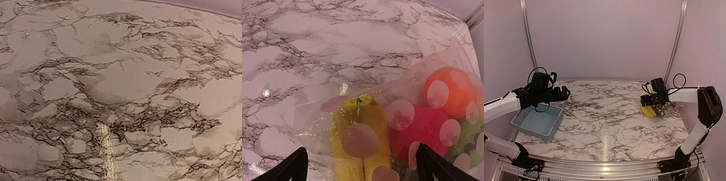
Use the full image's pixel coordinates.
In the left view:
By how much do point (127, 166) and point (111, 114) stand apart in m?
0.084

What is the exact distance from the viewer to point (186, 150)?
32.1 centimetres

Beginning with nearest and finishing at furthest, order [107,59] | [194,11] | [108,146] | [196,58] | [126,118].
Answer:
[108,146], [126,118], [107,59], [196,58], [194,11]

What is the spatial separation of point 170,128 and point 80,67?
0.602 feet

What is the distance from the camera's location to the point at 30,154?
0.276 meters

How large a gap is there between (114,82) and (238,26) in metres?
0.425

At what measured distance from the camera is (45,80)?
0.337 meters

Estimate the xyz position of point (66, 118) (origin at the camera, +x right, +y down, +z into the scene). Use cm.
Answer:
(-8.2, 4.1, 31.4)

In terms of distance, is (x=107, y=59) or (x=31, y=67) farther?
(x=107, y=59)

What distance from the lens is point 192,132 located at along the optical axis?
1.114ft

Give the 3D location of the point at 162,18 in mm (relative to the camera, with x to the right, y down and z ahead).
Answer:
(93, -167, 467)

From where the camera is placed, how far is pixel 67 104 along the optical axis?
325 millimetres

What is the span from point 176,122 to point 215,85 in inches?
5.13

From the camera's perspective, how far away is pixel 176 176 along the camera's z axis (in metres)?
0.298

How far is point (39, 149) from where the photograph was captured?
0.282 m

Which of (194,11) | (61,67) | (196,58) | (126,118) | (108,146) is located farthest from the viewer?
(194,11)

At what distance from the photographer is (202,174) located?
1.002ft

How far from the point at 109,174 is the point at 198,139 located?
16.0 centimetres

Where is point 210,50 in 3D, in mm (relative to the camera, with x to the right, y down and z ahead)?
(202, -92, 449)

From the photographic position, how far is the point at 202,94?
1.254 feet

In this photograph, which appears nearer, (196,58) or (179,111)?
(179,111)

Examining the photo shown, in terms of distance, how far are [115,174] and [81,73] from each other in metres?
0.173

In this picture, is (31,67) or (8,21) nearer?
(31,67)
